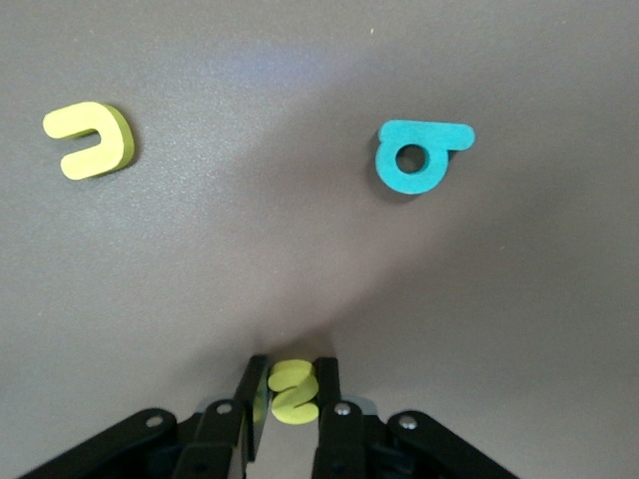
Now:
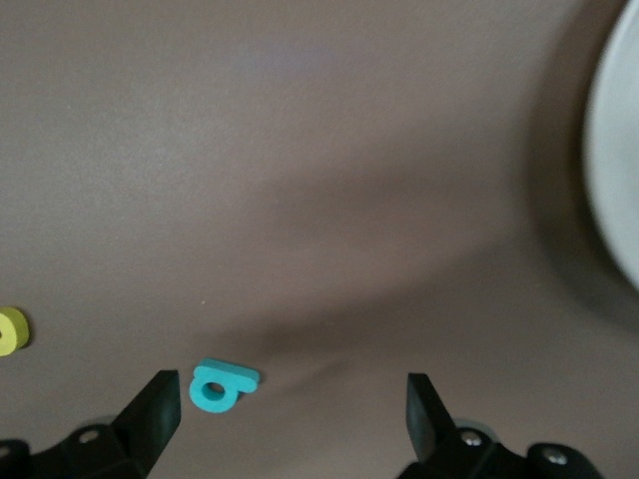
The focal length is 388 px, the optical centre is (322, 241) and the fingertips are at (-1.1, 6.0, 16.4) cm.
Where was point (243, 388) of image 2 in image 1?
[455, 144]
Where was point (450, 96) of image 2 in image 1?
out of view
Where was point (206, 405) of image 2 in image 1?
[403, 183]
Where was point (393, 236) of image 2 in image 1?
out of view
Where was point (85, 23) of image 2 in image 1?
out of view
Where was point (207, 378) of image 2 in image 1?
[401, 139]
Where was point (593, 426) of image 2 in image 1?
out of view
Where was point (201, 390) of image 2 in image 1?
[394, 161]
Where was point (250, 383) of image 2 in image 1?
[465, 133]
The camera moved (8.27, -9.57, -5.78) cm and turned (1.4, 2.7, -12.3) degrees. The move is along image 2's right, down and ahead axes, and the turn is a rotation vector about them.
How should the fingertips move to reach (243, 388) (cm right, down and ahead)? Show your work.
Match in image 1: (455, 144)
Lens distortion: small
With the camera's turn undone = (455, 144) rotated by (-1.4, -2.7, 12.3) degrees = (451, 183)
Shift in x = 451 - 243 = 208 px
Pixels from centre = 451 - 322 = 129 px
Depth = (focal length * move right - pixels from centre * move ahead) / shift = (388 * 8.27 - 129 * (-5.78)) / 208 = (3208.76 - (-745.62)) / 208 = 3954.38 / 208 = 19.0 cm
Right of the camera = (x - centre x) * depth / focal length = (243 - 322) * 19.0 / 388 = -3.9 cm
Down from the camera = (y - centre y) * depth / focal length = (388 - 241) * 19.0 / 388 = 7.2 cm
Offset = (right, down, depth) - fingertips = (-3.9, 7.2, 19.0) - (-1.1, 6.0, 16.4) = (-2.8, 1.2, 2.6) cm
Is that point where the fingertips would close? no
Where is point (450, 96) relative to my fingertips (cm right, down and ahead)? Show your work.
Match in image 1: out of view, so can't triangulate
Depth ~ 17.3 cm
Right of the camera = (x - centre x) * depth / focal length = (450 - 322) * 17.3 / 388 = 5.7 cm
Down from the camera = (y - centre y) * depth / focal length = (96 - 241) * 17.3 / 388 = -6.5 cm
Offset = (right, down, depth) - fingertips = (5.7, -6.5, 17.3) - (-1.1, 6.0, 16.4) = (6.8, -12.5, 0.9) cm
Is that point where the fingertips would close? no
